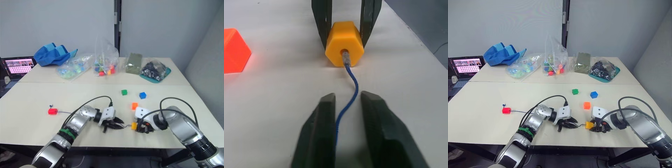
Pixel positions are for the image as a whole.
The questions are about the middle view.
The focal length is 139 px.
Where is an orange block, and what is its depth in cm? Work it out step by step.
Location: (234, 50)
Endpoints: (237, 30), (237, 72)
Span in the image = 72 - 30 = 42 px
Real span ≈ 3.8 cm
Depth = focal length · real span / span in the image = 139 · 3.8 / 42 = 12.6 cm
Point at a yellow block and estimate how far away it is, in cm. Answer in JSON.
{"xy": [344, 49], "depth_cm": 10.8}
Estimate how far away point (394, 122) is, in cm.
6.6
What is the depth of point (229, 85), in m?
0.121
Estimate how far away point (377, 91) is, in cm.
10.6
